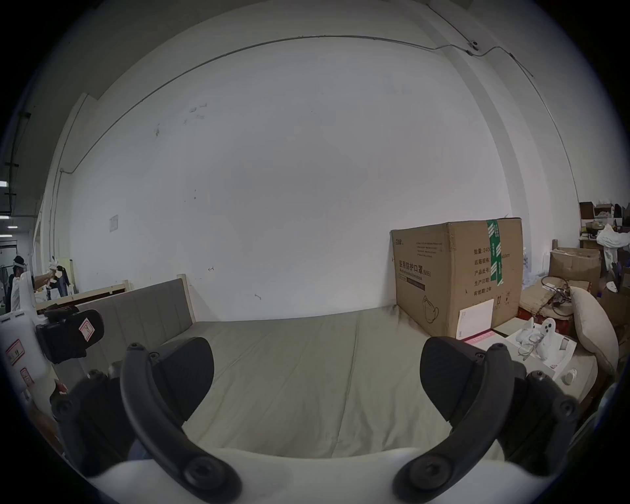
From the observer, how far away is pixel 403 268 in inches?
40.47

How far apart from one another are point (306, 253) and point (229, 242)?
531 millimetres

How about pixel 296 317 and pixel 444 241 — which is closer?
pixel 444 241

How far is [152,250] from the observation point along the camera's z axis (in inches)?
47.34

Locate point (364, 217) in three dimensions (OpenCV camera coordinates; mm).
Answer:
(319, -223, 1162)

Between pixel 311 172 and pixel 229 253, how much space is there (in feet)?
2.54

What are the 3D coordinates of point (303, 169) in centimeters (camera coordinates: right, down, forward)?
(-7.5, -54.9, 115.3)

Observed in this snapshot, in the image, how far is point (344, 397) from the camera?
44.4 cm

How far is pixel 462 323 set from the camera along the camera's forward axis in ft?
1.81

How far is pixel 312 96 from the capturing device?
3.659 feet

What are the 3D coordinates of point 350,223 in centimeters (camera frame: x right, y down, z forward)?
(22.5, -18.3, 116.7)

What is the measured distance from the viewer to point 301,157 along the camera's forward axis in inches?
45.21

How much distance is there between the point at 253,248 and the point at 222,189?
0.48 meters

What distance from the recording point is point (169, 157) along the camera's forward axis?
3.814 ft

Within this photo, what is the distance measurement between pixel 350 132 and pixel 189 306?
5.737 feet

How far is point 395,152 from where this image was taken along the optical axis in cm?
112.3

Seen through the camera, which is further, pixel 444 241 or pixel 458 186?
pixel 458 186

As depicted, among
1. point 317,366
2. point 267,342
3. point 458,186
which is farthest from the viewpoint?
point 458,186

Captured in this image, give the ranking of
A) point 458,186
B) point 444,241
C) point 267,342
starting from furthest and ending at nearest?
1. point 458,186
2. point 267,342
3. point 444,241

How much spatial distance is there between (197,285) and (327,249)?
1.01m

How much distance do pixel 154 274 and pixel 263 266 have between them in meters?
1.06

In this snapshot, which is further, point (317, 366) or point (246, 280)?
point (246, 280)

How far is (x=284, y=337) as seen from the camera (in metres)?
0.91
